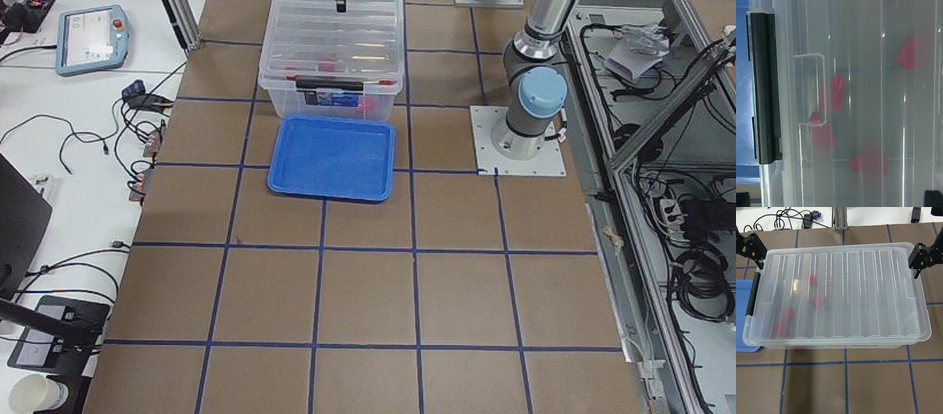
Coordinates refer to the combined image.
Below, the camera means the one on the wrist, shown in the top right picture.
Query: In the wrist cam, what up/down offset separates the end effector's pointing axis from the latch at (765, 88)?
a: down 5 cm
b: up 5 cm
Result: b
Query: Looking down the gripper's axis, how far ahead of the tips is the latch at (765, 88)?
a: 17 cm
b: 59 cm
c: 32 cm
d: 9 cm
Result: a
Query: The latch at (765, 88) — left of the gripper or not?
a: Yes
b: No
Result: a
